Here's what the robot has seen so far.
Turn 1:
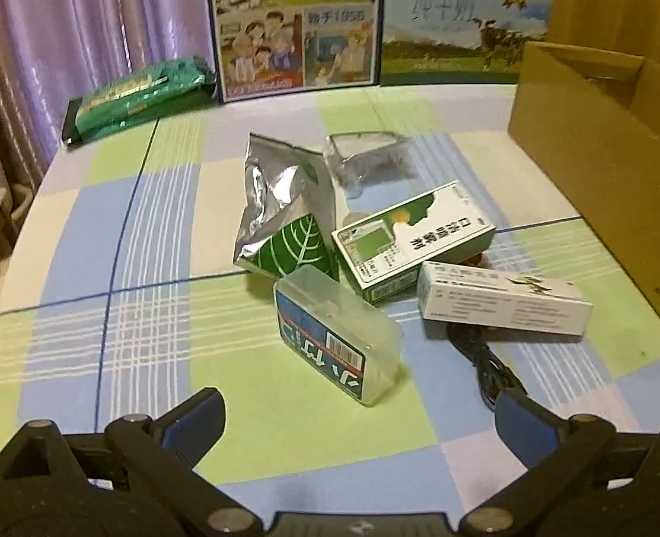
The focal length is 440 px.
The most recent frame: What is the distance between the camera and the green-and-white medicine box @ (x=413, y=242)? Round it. About 12in.
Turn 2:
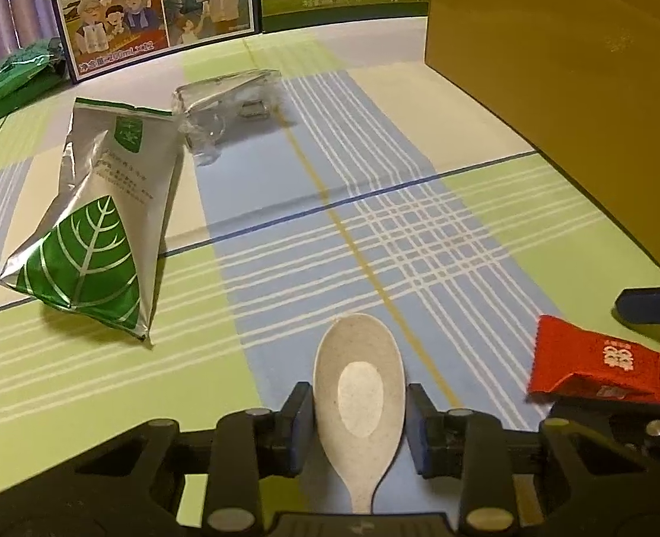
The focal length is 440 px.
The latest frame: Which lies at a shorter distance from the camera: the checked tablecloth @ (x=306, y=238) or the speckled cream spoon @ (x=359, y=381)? The speckled cream spoon.
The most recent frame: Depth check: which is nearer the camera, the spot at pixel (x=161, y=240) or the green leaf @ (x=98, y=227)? The green leaf @ (x=98, y=227).
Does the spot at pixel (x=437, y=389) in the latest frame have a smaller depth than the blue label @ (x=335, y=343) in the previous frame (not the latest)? Yes.
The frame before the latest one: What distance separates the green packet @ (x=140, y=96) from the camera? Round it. About 20in.
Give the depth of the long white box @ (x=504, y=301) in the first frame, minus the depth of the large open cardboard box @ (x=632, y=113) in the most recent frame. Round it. 3in.
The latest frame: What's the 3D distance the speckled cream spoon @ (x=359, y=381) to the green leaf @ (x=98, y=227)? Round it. About 6in.
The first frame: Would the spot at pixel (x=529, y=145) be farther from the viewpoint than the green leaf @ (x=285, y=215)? Yes.
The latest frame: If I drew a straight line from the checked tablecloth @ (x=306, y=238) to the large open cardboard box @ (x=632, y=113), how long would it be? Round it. About 8in.
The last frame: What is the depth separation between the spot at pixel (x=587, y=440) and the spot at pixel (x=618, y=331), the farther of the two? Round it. About 4in.
